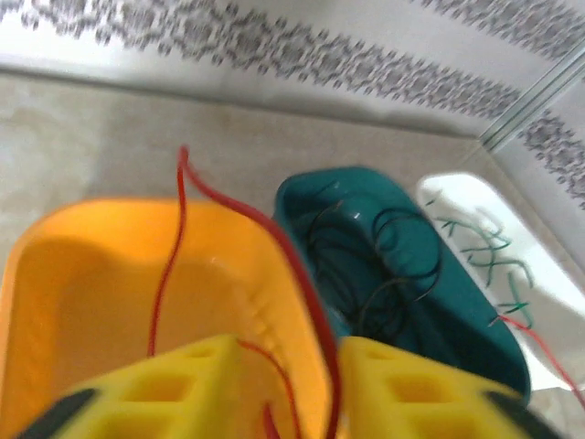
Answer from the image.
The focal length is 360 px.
**Tool tip moves 30 cm along its heading. Still short of the orange bin @ x=82, y=274 afterwards?**
no

**Sideways distance, fingertips to the orange bin @ x=82, y=274?**
left 14.2 cm

**Sideways adjustment for the teal bin @ x=393, y=285?**
right 10.8 cm

**Depth of the teal bin @ x=393, y=285 from the viewer?**
37.0 cm

